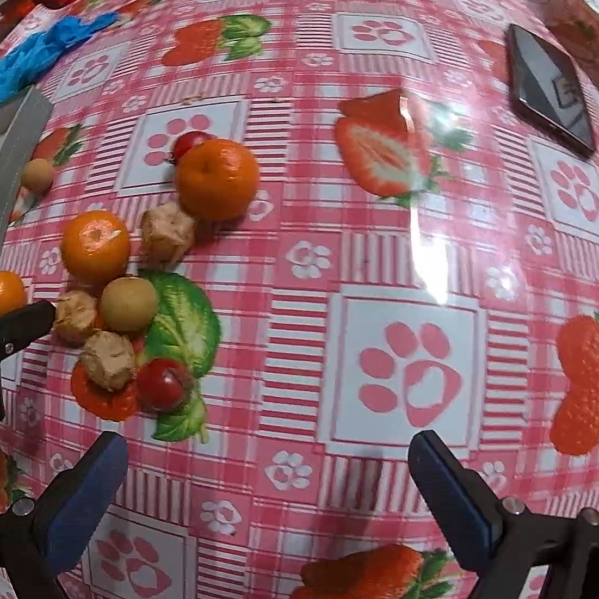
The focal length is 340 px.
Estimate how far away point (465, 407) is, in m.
0.131
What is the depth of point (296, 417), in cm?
14.3
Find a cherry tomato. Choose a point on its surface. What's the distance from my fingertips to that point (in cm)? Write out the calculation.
Where the fingertips would meet: at (270, 432), depth ≈ 12.9 cm
Cherry tomato: at (165, 381), depth ≈ 13.5 cm
Ahead = object depth - fingertip depth = 13.5 - 12.9 = 0.6 cm
Right of the fingertips ≈ -4.4 cm
Down from the fingertips ≈ -1.9 cm
Distance = √(ahead² + right² + down²) = √(0.6² + (-4.4)² + (-1.9)²) = 4.8 cm
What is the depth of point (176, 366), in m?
0.140
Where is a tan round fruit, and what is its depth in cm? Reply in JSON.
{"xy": [128, 300], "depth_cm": 13.9}
